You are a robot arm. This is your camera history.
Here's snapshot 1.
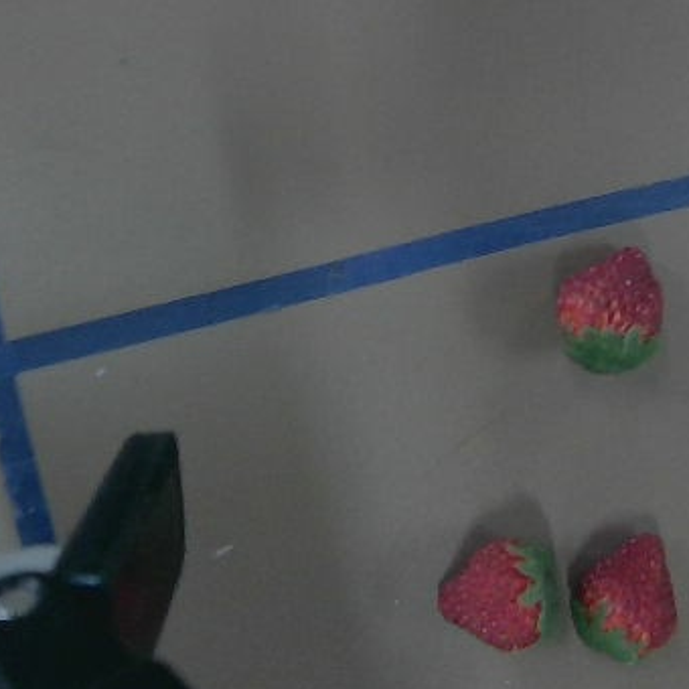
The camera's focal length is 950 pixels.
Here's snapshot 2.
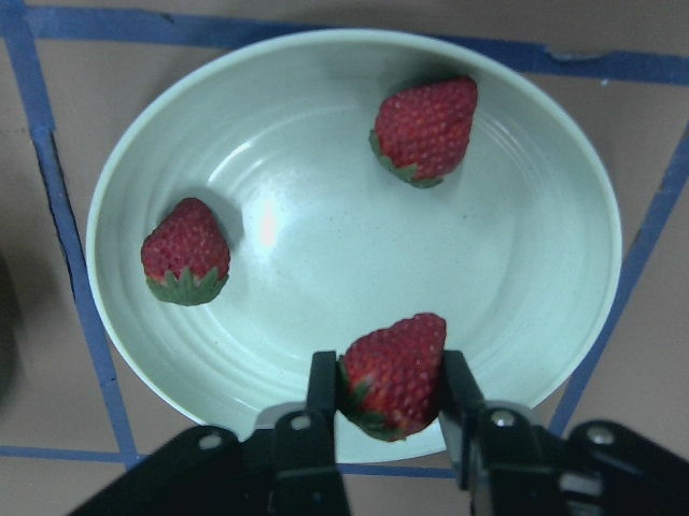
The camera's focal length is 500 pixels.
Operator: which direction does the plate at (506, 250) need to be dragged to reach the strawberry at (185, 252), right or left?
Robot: Left.
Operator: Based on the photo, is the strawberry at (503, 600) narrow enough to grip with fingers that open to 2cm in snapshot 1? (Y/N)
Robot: N.
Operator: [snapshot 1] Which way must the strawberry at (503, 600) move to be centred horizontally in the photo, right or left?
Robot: Left.
